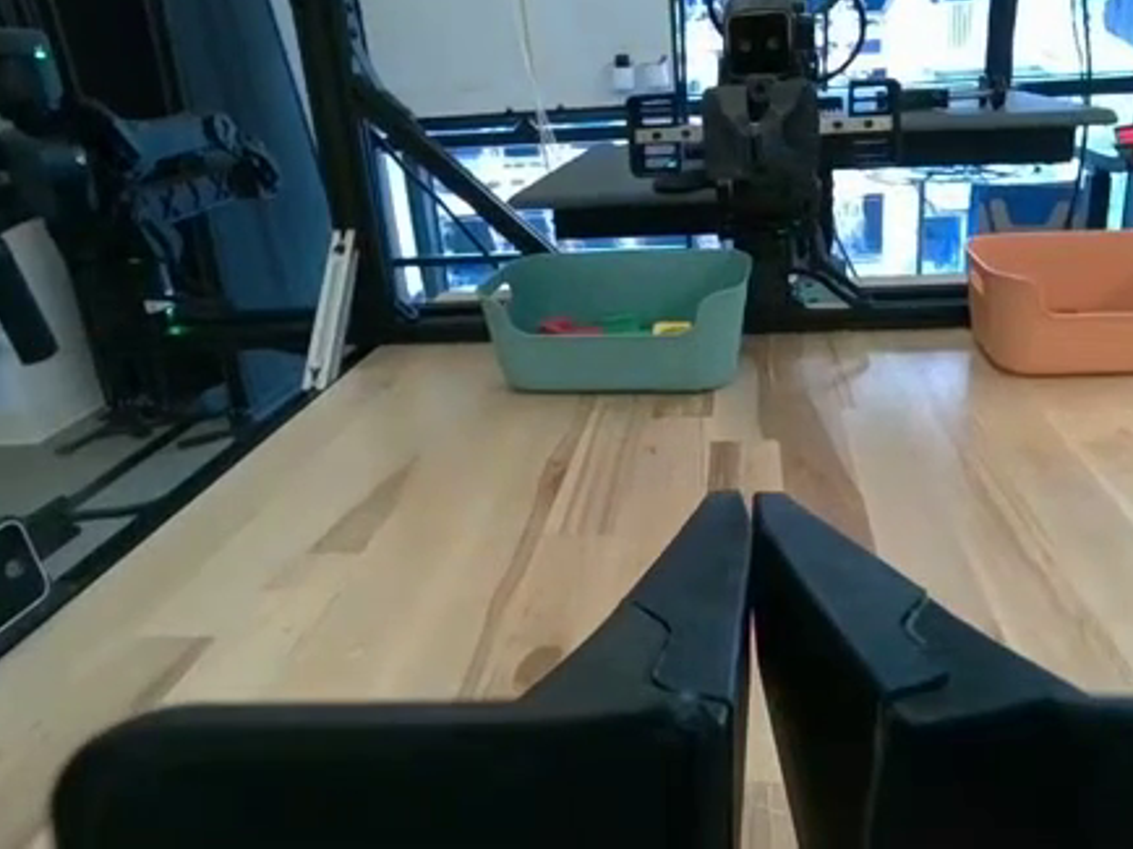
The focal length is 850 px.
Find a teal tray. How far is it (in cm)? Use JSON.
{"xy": [599, 286], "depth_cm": 72.0}
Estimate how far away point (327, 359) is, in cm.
70.1
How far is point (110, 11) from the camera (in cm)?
242.4
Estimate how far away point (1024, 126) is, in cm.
102.8
